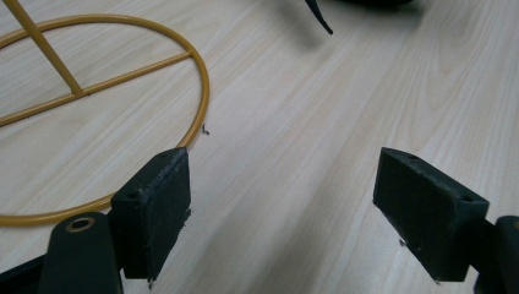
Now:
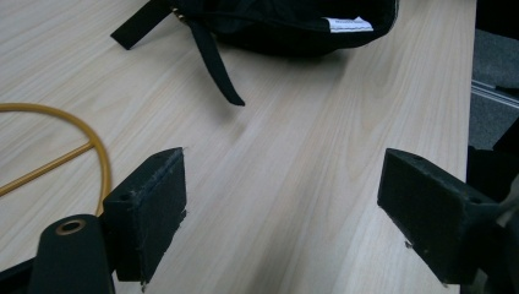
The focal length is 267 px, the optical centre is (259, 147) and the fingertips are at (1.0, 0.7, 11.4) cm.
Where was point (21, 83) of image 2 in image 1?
[123, 1]
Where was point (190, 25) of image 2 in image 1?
out of view
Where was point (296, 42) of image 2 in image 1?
out of view
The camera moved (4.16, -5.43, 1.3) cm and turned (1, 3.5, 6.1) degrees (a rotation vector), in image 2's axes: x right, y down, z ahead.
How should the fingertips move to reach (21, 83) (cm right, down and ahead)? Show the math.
Match in image 1: (123, 1)
Lens distortion: small
With the camera's turn undone = (123, 1) rotated by (-1, -3.5, -6.1) degrees = (88, 18)
Shift in x = 88 - 21 = 67 px
Pixels from centre = 88 - 259 = -171 px
Depth = (focal length * move right - pixels from centre * move ahead) / shift = (267 * 4.16 - (-171) * 1.3) / 67 = (1110.72 - (-222.3)) / 67 = 1333.02 / 67 = 19.9 cm
Right of the camera: about -18.0 cm
Down from the camera: about -4.8 cm
From the fingertips = (right, down, depth) - fingertips = (-18.0, -4.8, 19.9) - (1.0, 0.7, 11.4) = (-19.0, -5.5, 8.5) cm
Between the fingers? no
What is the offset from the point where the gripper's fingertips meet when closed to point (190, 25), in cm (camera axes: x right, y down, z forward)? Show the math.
Match in image 1: out of view, so can't triangulate
Depth by eye: about 18.5 cm
Right of the camera = (x - centre x) * depth / focal length = (190 - 259) * 18.5 / 267 = -4.8 cm
Down from the camera = (y - centre y) * depth / focal length = (25 - 147) * 18.5 / 267 = -8.5 cm
From the fingertips = (right, down, depth) - fingertips = (-4.8, -8.5, 18.5) - (1.0, 0.7, 11.4) = (-5.8, -9.2, 7.1) cm
Between the fingers? no
